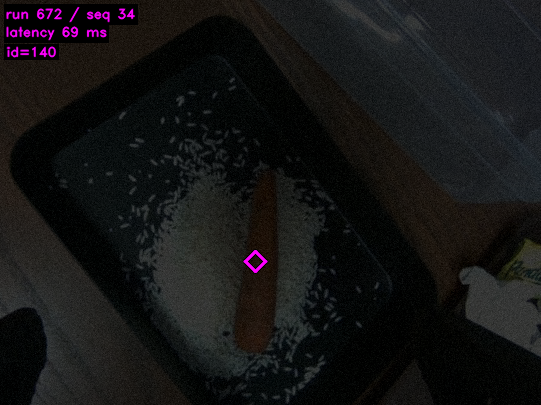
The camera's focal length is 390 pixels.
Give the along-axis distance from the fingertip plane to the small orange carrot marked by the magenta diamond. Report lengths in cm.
15.2 centimetres
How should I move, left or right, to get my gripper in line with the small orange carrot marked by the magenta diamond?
Right
